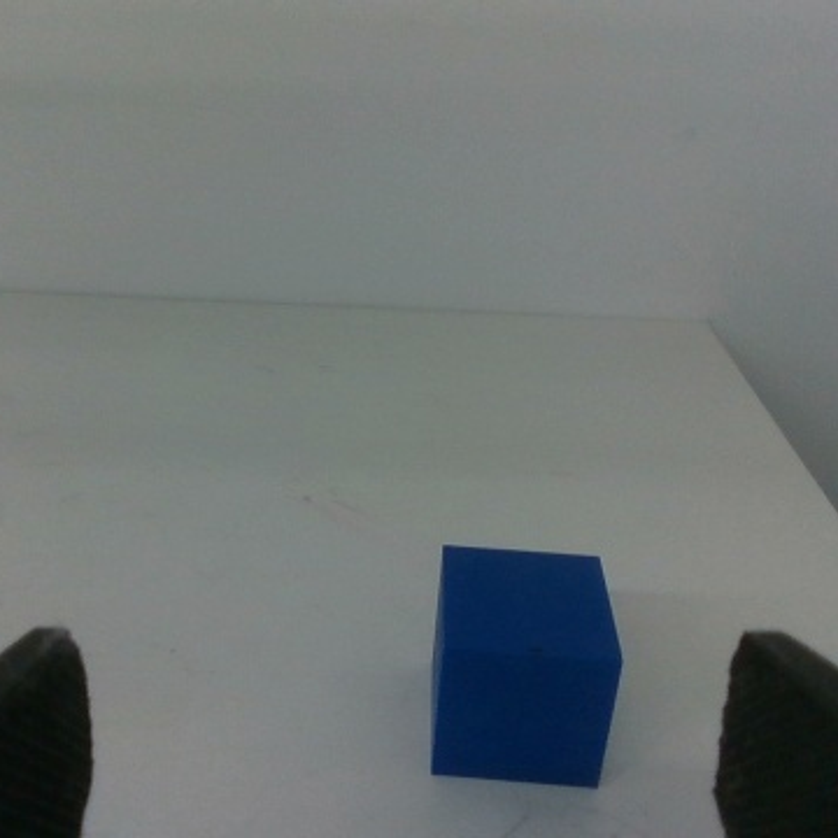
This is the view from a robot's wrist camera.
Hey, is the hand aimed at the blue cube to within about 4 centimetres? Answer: no
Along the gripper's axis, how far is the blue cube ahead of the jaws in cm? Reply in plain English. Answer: 14.7 centimetres along the approach axis.
